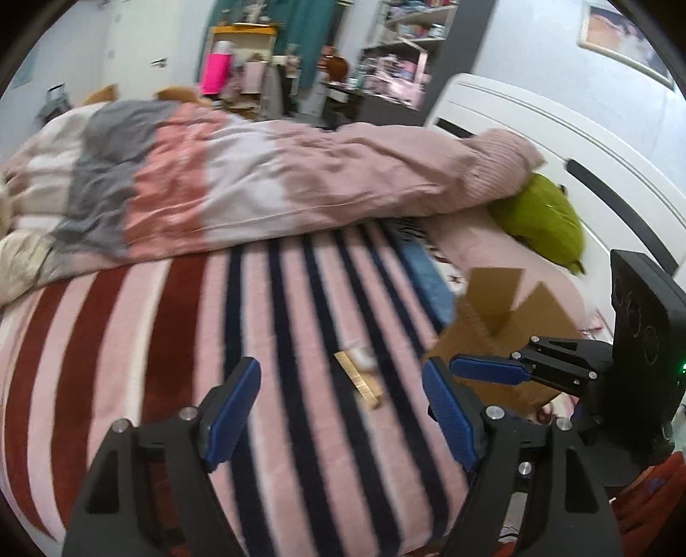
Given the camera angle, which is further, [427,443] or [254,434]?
[427,443]

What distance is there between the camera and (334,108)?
71.11 inches

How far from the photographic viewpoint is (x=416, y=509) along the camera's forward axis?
0.707ft

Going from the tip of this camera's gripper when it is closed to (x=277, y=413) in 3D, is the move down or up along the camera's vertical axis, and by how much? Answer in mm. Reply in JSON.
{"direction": "down", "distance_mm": 106}

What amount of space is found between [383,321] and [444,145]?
390 millimetres

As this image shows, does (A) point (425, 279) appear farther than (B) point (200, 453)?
Yes

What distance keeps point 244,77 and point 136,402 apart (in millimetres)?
2497

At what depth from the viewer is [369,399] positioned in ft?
1.005

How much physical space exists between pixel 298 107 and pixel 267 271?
2534 mm

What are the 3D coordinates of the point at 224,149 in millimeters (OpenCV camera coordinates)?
(-222, -267, 412)

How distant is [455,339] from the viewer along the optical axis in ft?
0.979

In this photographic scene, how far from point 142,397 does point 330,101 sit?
7.800 feet

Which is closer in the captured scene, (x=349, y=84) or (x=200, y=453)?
(x=200, y=453)

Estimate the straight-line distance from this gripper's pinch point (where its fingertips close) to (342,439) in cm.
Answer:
19.5

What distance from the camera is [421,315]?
1.466 ft

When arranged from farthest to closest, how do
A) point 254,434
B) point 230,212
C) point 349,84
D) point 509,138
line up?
point 349,84
point 509,138
point 230,212
point 254,434

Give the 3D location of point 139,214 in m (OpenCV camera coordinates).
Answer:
(-0.345, -0.129, 0.335)

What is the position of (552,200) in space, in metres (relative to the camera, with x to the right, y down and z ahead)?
(0.585, -0.250, 0.528)

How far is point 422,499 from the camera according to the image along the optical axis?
0.226 metres

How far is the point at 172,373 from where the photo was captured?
0.259 metres

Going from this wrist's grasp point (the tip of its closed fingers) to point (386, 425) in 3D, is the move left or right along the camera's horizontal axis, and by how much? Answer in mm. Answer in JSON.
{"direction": "right", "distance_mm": 55}

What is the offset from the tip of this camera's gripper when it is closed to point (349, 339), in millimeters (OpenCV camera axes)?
(11, 36, 244)

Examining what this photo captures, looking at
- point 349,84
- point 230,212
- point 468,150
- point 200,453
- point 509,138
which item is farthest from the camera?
point 349,84

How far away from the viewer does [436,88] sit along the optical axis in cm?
107.3

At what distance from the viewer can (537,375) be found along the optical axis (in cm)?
13.7

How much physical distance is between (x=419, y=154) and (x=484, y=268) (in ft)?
1.079

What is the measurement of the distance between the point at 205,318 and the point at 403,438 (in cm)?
30.7
